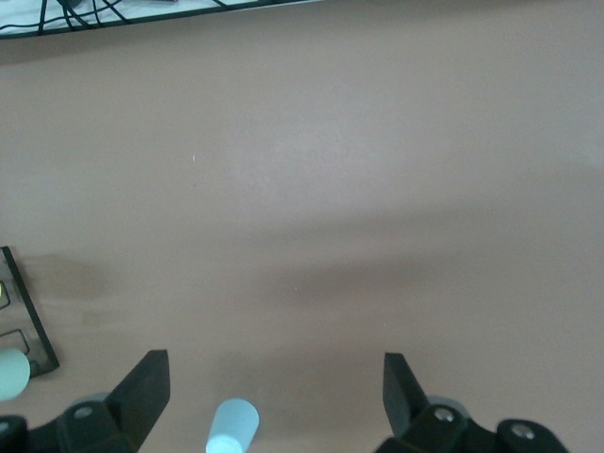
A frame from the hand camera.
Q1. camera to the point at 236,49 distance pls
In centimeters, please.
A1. approximately 55.0cm

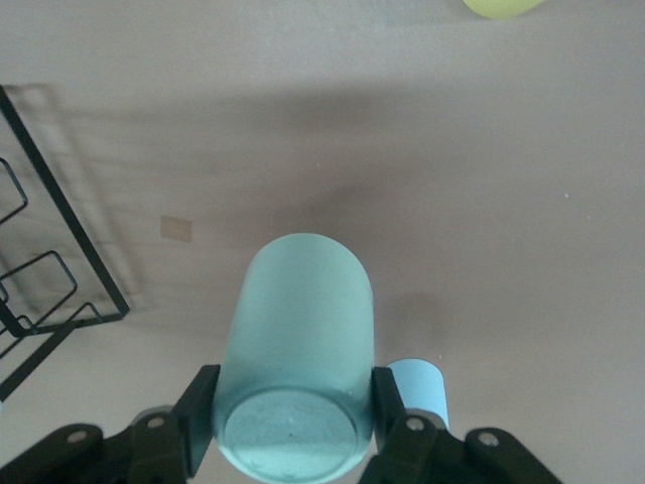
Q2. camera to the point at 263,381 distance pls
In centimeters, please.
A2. approximately 12.1cm

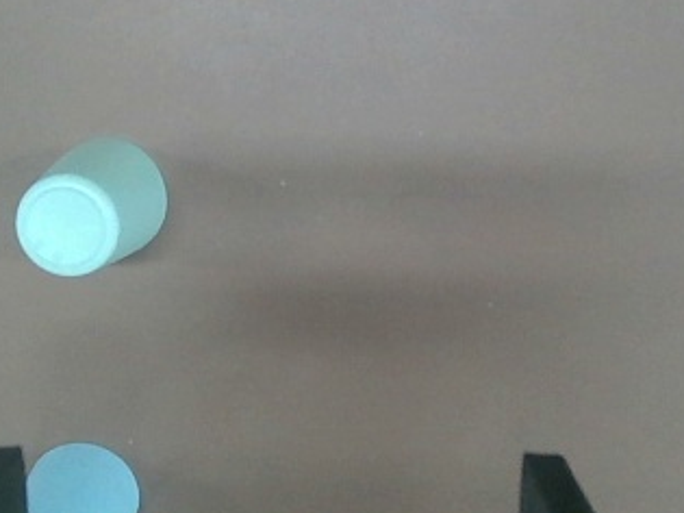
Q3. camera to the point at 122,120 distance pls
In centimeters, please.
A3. approximately 51.8cm

